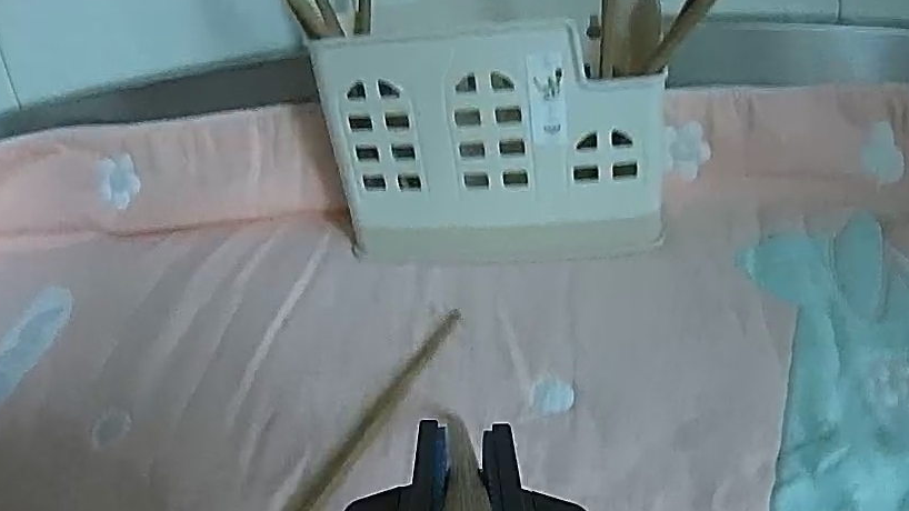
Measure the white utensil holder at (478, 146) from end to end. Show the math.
True size ≈ 18.9 cm
Endpoints: (333, 149), (664, 132)
Size in pixels = √((664 - 333)² + (149 - 132)²) = 331 px
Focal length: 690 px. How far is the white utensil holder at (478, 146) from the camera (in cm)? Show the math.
Depth = focal length × true size / size in pixels = 690 × 18.9 / 331 = 39.4 cm
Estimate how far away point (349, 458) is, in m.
0.293
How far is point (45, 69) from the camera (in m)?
0.487
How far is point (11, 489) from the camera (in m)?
0.293
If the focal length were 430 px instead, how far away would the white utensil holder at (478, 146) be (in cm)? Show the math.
Depth = focal length × true size / size in pixels = 430 × 18.9 / 331 = 24.6 cm
